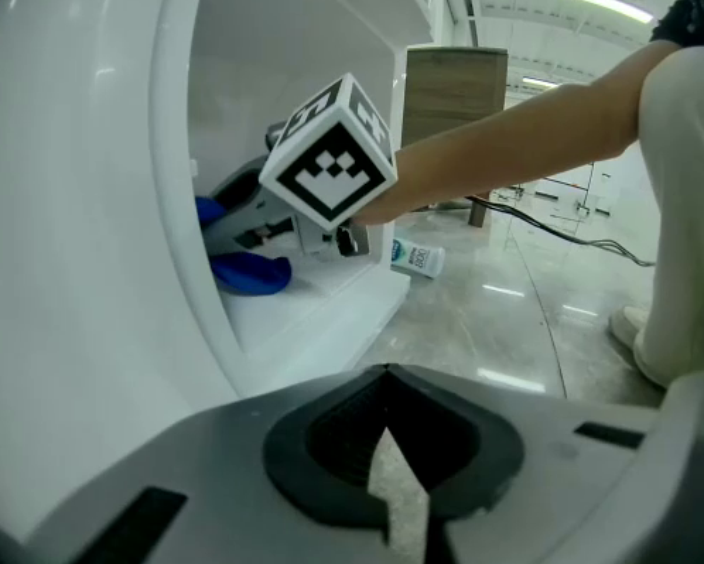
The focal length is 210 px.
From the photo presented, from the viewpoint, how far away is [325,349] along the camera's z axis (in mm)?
212

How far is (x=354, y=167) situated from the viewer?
0.391 ft

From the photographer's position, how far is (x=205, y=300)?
0.359ft

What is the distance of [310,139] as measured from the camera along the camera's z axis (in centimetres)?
10.2

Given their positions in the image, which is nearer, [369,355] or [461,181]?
[461,181]

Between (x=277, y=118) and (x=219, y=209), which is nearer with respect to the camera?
(x=219, y=209)

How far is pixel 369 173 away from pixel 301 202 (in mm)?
48

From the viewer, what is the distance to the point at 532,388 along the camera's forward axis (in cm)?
19.9

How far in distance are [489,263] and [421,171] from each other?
456mm

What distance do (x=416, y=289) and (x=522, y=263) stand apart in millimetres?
367

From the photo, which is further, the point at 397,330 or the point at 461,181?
the point at 397,330

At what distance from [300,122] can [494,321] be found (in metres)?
0.372

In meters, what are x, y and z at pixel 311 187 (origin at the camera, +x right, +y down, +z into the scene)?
(-0.026, -0.058, 0.125)

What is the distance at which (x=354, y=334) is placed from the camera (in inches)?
9.19

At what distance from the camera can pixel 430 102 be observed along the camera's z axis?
0.618 meters

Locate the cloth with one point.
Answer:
(246,273)

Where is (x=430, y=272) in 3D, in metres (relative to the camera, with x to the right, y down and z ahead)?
(0.157, -0.019, 0.410)

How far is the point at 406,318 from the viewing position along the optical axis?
1.063ft
